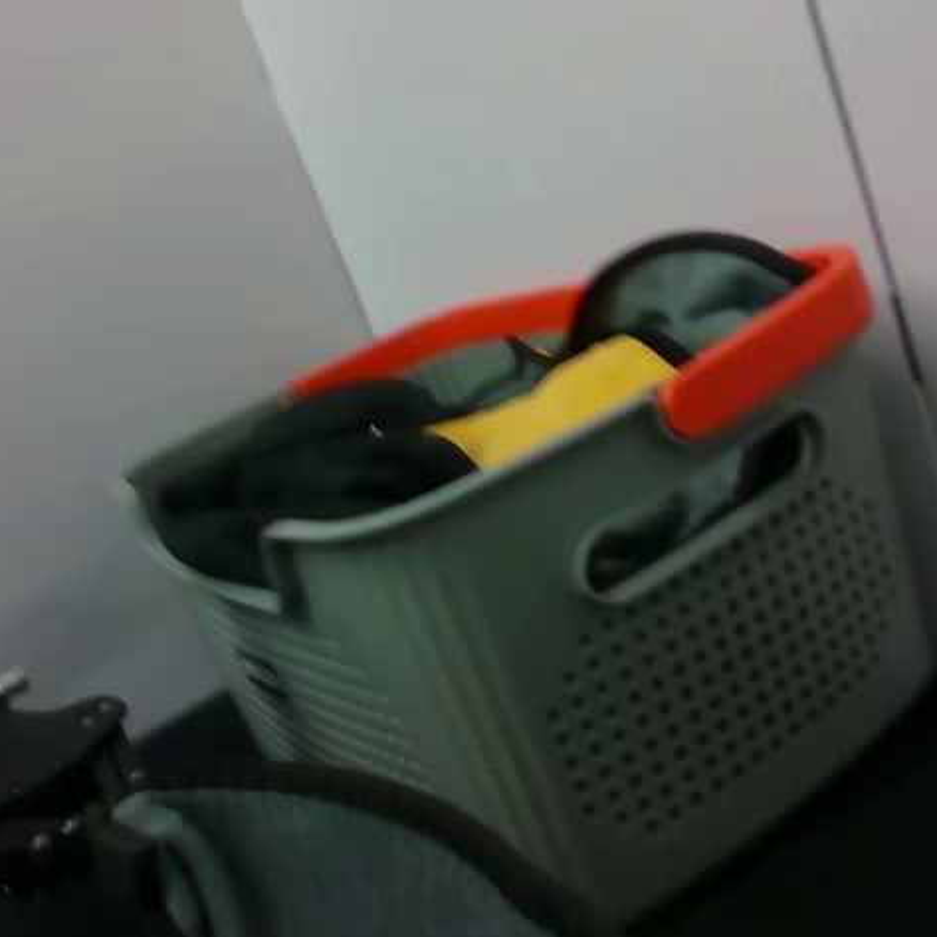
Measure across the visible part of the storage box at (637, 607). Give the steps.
True size ≈ 33.8 cm
Opposite edges: (246, 716), (899, 535)
Size in the image = √((899 − 246)² + (716 − 535)²) = 678 px
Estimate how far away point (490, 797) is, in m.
0.456
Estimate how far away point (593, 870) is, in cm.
46.8
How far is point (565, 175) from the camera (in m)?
0.656
